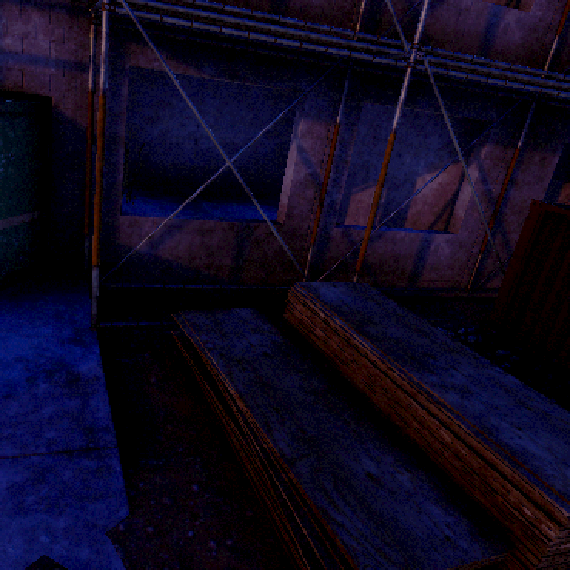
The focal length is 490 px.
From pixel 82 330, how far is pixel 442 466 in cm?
461

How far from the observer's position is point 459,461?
440 centimetres

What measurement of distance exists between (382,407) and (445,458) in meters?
0.89

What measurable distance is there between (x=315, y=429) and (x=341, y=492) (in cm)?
80

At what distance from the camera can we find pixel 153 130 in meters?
15.0

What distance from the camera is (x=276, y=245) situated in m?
9.17

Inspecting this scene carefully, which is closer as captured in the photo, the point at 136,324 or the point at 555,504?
the point at 555,504

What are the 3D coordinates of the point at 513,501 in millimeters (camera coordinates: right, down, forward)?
(1684, 1646, 3960)

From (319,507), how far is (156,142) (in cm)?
1373

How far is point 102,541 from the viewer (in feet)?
12.1

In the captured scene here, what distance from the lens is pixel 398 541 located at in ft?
11.7

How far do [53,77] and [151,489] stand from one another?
5.70 meters

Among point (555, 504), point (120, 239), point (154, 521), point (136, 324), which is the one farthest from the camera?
point (120, 239)

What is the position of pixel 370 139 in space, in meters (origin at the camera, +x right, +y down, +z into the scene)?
(2.20, -3.95, 14.25)

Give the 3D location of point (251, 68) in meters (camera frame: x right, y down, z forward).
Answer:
(-0.57, -3.34, 7.84)

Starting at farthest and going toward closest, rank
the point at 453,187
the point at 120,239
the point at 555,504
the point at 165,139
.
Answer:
the point at 165,139, the point at 453,187, the point at 120,239, the point at 555,504

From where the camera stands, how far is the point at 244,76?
7826 millimetres

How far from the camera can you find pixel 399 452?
458 cm

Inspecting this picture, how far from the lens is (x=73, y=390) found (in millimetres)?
5209

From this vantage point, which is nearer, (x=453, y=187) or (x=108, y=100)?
(x=108, y=100)

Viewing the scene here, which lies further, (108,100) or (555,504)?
(108,100)

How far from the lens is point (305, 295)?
681cm

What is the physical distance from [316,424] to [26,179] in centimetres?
522
